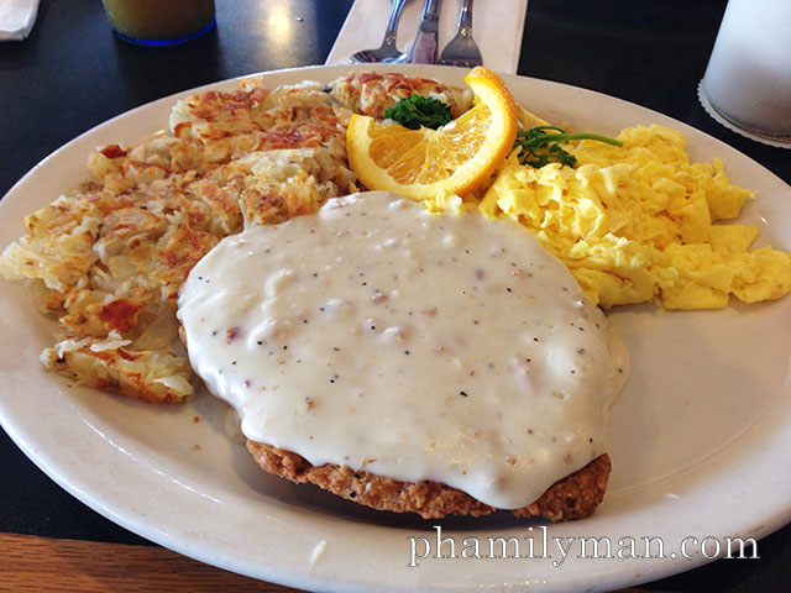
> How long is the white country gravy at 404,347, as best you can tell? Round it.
15 centimetres
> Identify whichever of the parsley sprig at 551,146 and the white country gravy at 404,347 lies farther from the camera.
the parsley sprig
